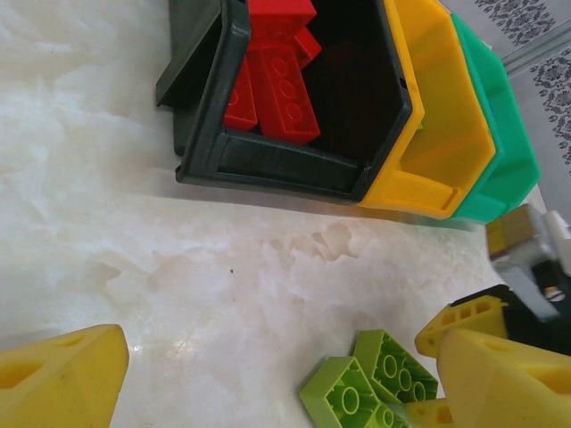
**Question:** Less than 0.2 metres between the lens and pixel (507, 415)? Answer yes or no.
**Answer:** yes

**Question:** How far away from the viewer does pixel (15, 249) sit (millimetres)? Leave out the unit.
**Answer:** 131

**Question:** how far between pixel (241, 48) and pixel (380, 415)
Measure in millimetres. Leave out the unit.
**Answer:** 196

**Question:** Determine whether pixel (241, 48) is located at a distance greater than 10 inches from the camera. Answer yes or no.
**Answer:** no

